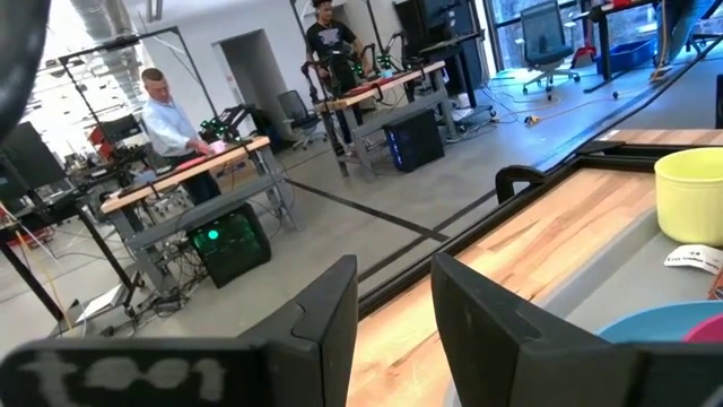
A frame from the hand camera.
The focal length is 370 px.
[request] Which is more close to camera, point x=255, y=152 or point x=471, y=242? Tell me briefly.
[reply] I'd say point x=471, y=242.
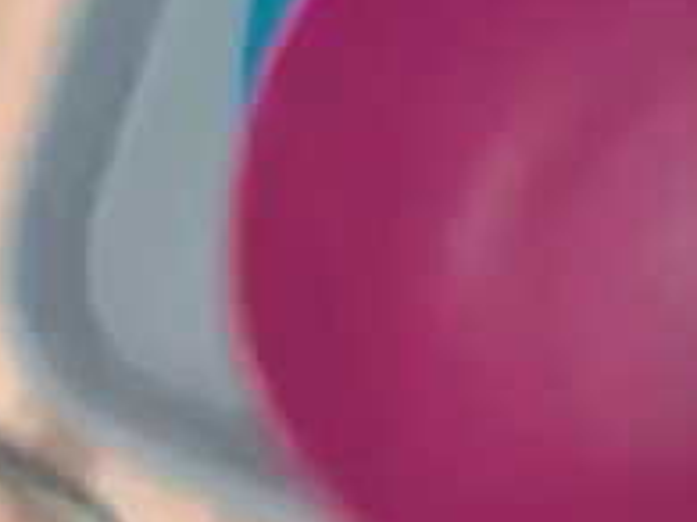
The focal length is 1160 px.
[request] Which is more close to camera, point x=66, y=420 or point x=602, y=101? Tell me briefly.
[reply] I'd say point x=602, y=101.
